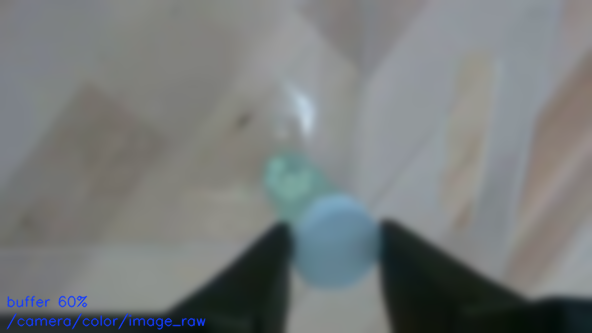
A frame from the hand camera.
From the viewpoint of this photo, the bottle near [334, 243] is 10 cm away.
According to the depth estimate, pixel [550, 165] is 21 cm from the camera.
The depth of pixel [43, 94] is 14 cm.
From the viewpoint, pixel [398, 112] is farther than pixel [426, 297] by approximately 11 cm.
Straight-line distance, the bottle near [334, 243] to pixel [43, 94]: 12 cm.
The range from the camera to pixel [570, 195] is 22 cm.
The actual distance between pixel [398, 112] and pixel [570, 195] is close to 13 cm.
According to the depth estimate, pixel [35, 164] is 14 cm from the camera.
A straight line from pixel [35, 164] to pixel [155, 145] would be 5 cm long.
